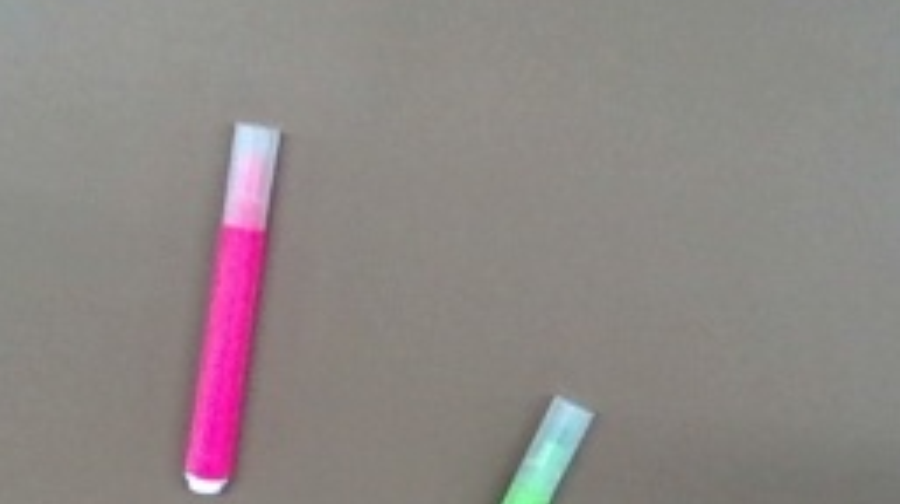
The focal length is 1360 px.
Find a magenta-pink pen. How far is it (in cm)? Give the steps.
Location: (236, 274)
Endpoints: (205, 493), (259, 126)
Size in pixels = sqrt((259 - 205)**2 + (493 - 126)**2) = 371 px
Physical size ~ 13.2 cm
Distance from the camera = focal length * physical size / size in pixels = 1360 * 13.2 / 371 = 48.4 cm
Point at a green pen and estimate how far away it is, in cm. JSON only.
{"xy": [565, 425], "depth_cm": 48.5}
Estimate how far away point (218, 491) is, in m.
0.500
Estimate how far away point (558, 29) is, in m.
0.465
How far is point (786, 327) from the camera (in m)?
0.483
